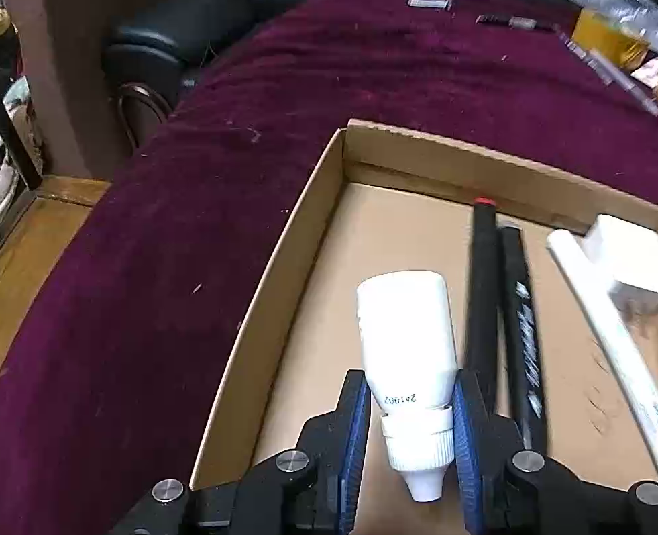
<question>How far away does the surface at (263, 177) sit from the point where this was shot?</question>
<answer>~9 inches</answer>
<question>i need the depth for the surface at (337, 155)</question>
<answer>~8 inches</answer>
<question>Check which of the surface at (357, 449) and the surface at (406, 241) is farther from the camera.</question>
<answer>the surface at (406, 241)</answer>
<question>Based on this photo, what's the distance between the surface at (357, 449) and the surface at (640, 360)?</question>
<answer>~6 inches</answer>
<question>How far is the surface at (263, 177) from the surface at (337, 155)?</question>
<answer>~2 inches</answer>
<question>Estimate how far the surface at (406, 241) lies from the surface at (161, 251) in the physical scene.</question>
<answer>~5 inches</answer>
